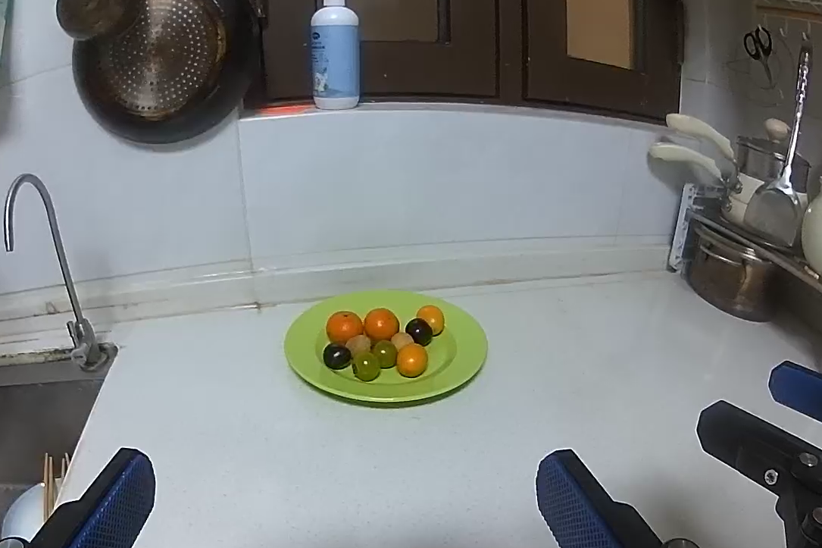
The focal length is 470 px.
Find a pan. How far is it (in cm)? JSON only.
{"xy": [163, 81], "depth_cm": 42.5}
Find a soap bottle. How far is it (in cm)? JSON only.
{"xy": [335, 26], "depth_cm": 46.2}
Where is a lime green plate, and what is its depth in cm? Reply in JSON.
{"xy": [457, 351], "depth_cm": 47.8}
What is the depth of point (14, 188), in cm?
33.5
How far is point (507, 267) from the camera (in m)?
0.63
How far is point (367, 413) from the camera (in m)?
0.41
